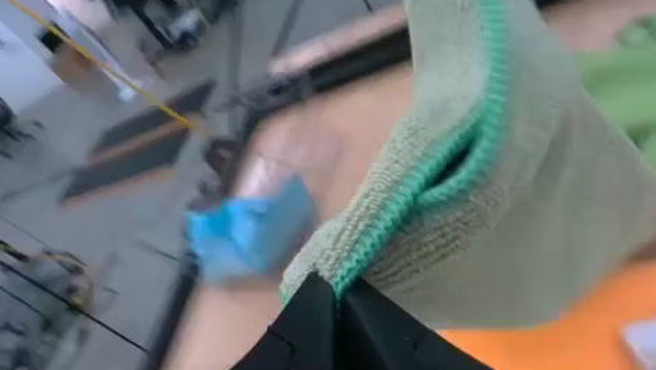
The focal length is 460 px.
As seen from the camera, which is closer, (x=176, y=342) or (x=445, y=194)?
(x=445, y=194)

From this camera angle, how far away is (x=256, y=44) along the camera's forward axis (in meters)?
3.39

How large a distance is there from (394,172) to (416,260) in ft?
0.07

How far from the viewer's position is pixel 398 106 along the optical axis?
58.4cm

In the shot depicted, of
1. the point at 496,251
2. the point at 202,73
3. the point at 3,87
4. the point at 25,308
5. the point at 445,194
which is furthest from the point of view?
the point at 3,87

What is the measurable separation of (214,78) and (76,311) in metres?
1.90

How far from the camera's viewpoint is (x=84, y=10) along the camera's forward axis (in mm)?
4187

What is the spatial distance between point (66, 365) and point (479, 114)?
8.237 feet

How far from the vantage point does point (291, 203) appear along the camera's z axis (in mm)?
487

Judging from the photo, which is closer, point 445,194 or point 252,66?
point 445,194

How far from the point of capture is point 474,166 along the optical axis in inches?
4.30

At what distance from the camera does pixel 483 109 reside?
0.11 m

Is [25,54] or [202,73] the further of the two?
[25,54]

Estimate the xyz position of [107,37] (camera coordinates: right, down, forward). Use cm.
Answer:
(-212.9, -142.2, 431.1)

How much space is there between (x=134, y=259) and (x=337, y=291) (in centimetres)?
255.4

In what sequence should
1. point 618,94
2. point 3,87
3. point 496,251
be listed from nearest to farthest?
point 496,251
point 618,94
point 3,87

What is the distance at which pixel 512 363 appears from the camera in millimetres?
294

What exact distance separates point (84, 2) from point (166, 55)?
2.776 ft

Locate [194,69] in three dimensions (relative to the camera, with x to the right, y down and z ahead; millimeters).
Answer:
(-1115, -955, 3773)

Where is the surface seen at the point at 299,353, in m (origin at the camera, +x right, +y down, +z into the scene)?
(-0.004, 0.025, 0.065)

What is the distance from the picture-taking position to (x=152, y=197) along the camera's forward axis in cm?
275.6

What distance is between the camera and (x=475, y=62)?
121 millimetres
